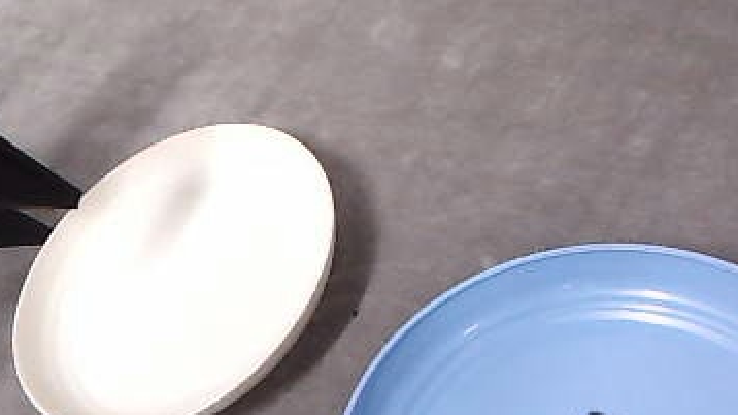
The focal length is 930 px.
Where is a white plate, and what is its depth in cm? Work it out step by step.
Position in the image: (168, 292)
Edge pixels: (44, 414), (307, 151)
Size in the image = sqrt((307 - 44)^2 + (414 - 151)^2) = 372 px
Actual size: about 19.1 cm
Depth = focal length * actual size / size in the image = 930 * 19.1 / 372 = 47.8 cm
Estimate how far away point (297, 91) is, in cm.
57.7
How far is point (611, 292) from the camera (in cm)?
37.9
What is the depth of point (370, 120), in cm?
52.9
